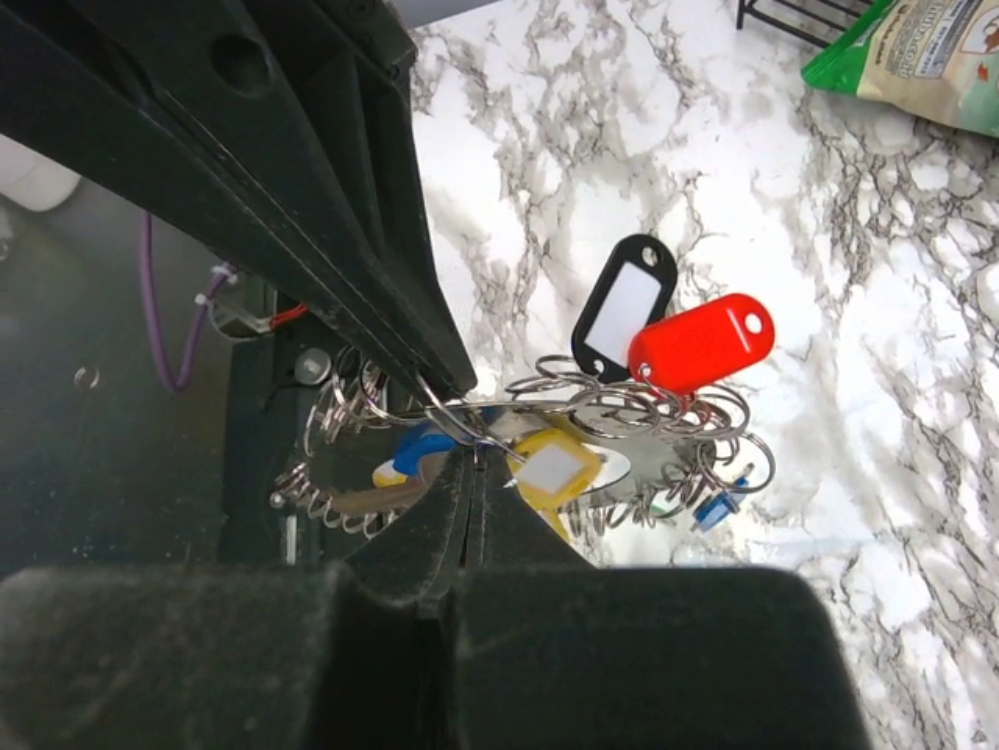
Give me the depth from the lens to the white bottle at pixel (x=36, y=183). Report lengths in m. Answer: 0.598 m
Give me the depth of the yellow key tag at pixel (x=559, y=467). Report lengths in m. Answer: 0.165 m
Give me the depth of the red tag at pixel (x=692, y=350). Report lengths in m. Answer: 0.173 m
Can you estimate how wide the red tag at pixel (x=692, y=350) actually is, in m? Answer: 0.021 m
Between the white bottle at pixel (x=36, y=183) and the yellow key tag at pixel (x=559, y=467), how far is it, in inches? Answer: 26.7 in
